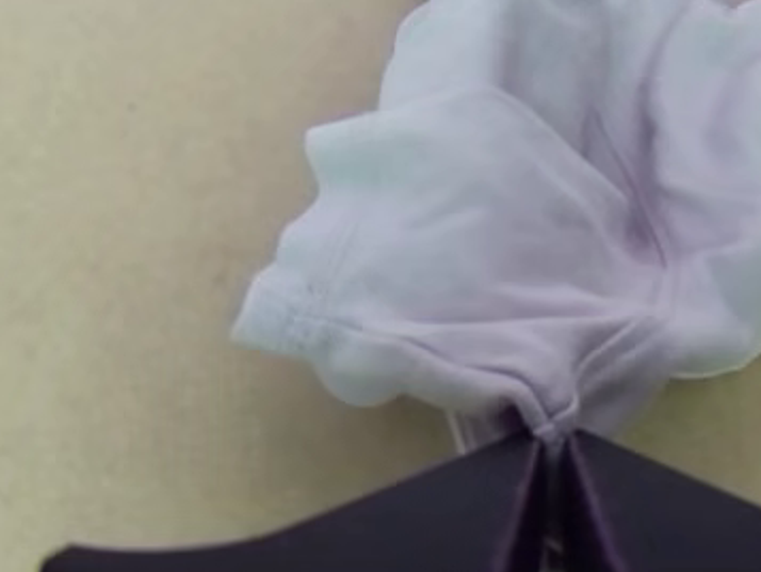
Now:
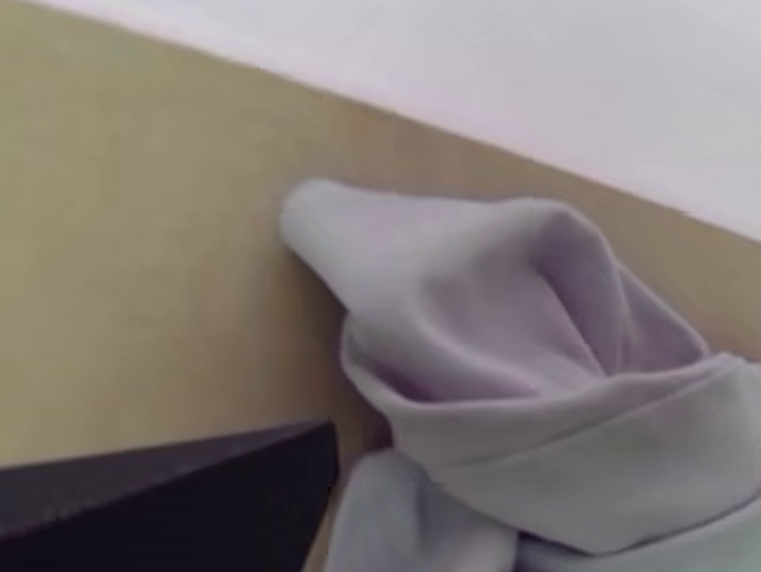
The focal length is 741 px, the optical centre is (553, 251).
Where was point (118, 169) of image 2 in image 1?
out of view
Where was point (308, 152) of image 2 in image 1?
out of view
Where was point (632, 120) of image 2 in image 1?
out of view
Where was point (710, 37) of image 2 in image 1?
out of view
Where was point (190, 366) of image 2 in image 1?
out of view
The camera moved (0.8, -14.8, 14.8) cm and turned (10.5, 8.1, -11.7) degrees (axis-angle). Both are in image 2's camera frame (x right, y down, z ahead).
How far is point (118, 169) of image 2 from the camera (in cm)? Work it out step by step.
Same point in image 1: out of view, so can't triangulate
Depth by eye ≈ 20.3 cm
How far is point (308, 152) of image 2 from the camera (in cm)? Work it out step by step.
Same point in image 1: out of view, so can't triangulate
Depth by eye ≈ 26.1 cm
